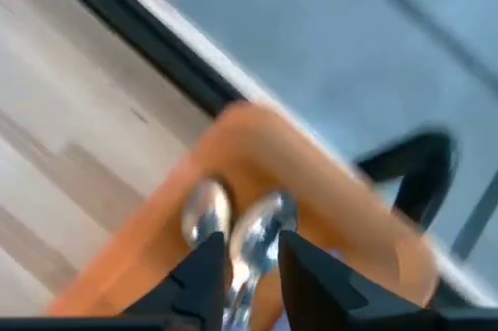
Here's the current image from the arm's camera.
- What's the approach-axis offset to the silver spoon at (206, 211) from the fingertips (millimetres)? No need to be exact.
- ~69 mm
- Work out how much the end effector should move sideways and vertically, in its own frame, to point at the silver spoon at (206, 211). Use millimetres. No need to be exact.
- 18 mm left, then 20 mm down
